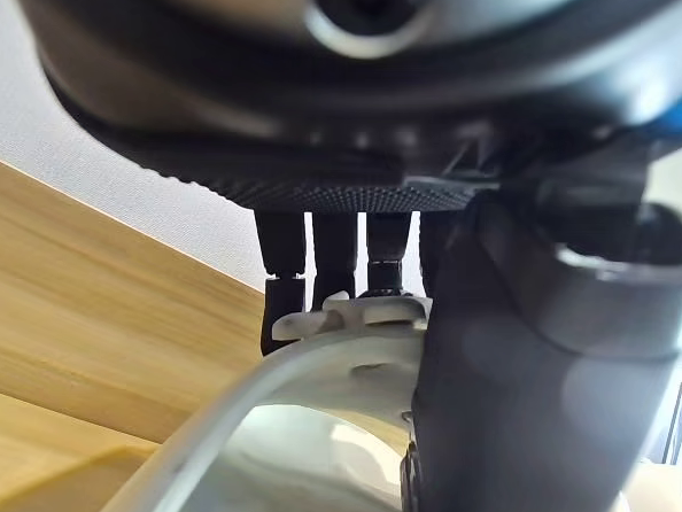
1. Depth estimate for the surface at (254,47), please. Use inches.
1.8
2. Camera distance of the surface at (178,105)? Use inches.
2.0
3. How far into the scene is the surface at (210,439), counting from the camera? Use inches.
3.0
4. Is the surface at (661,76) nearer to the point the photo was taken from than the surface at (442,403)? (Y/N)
Y
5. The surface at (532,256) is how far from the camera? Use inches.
1.9
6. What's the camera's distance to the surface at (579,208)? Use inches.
1.8
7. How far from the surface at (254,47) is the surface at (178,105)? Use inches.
0.5
